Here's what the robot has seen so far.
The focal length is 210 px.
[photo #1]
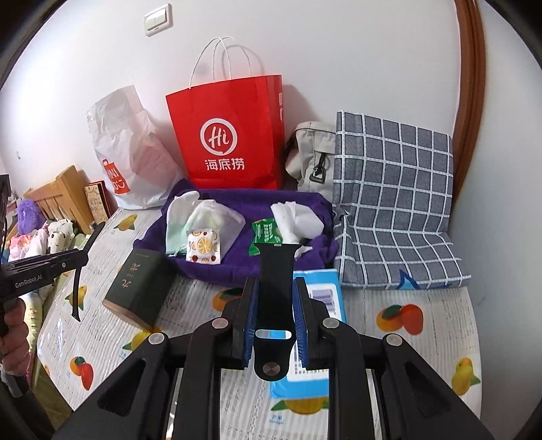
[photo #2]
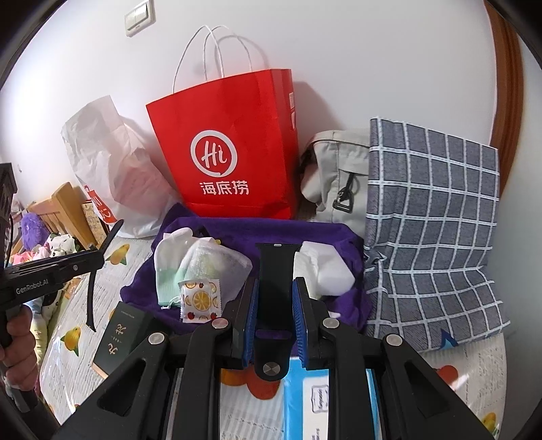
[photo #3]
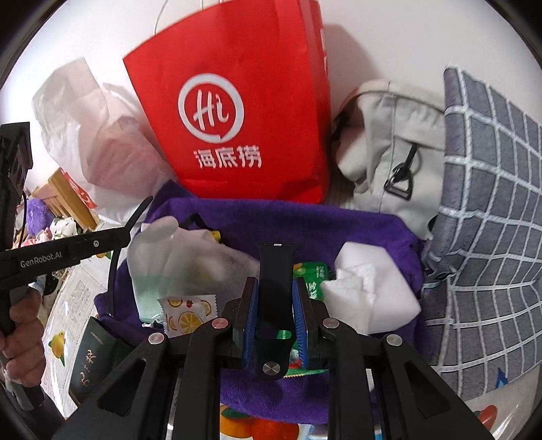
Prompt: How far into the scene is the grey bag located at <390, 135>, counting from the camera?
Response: 17.9 centimeters.

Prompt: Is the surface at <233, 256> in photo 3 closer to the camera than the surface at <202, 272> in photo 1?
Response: Yes.

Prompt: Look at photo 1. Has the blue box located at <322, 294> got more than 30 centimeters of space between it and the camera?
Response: No.

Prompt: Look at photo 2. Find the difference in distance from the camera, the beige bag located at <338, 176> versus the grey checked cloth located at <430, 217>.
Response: 8.0 centimeters.

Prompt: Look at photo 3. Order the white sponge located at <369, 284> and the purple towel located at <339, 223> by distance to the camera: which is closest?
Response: The white sponge.

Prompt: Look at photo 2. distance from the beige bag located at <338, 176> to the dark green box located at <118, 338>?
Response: 39.7 centimeters.

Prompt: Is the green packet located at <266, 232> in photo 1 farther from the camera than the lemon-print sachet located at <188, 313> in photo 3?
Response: Yes.

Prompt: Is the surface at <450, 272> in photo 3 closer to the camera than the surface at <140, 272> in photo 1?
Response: Yes.

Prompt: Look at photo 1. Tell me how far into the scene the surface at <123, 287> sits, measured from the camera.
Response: 24.5 centimeters.

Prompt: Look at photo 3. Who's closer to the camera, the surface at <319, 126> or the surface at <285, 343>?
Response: The surface at <285, 343>.

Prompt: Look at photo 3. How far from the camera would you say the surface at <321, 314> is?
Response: 8.7 centimeters.

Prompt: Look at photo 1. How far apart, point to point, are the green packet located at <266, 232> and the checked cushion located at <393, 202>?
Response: 24.5 centimeters.

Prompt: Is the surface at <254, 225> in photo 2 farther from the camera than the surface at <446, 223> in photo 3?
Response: Yes.

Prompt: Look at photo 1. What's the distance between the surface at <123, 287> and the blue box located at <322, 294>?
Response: 28.6 centimeters.

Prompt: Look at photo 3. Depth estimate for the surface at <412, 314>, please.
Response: 12.5 centimeters.

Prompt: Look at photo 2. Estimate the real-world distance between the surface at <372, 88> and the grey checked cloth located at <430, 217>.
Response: 25.0 centimeters.

